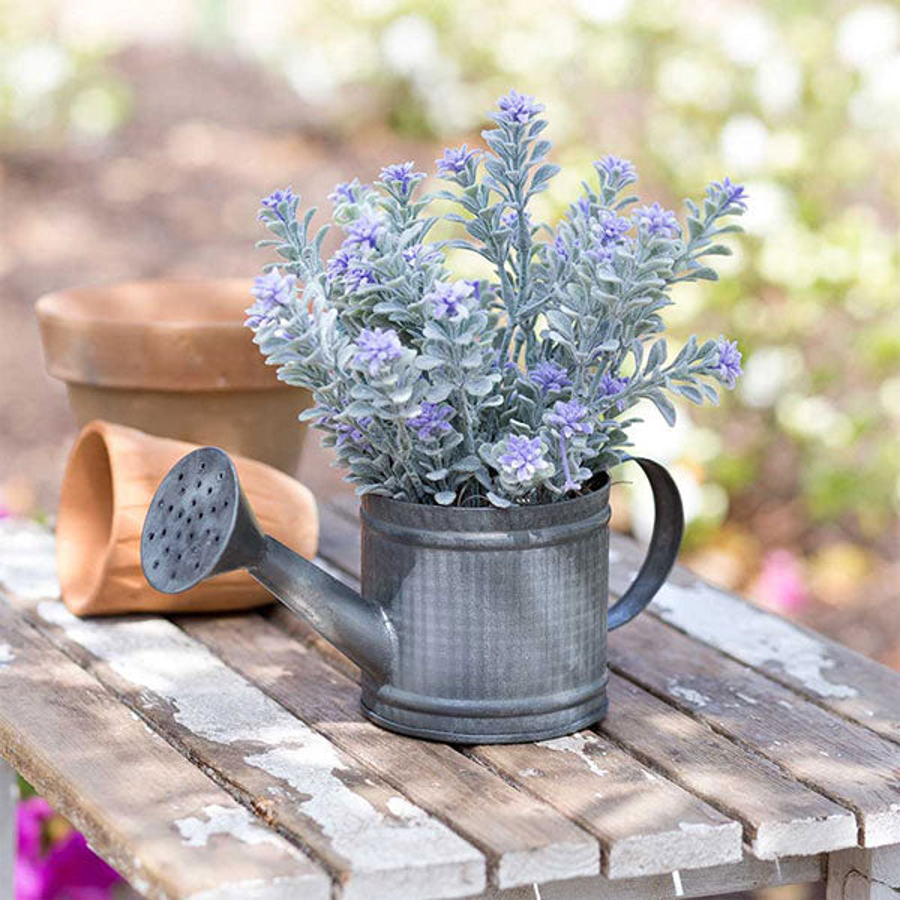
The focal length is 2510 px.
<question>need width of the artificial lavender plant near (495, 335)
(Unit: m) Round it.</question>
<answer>Approximately 0.18 meters.</answer>
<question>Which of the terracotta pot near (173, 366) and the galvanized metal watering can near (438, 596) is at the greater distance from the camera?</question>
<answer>The terracotta pot is farther.</answer>
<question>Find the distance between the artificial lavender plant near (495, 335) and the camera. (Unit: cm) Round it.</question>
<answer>Maybe 103 centimeters.</answer>
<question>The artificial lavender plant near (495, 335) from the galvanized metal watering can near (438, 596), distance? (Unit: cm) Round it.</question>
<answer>Looks like 11 centimeters.</answer>
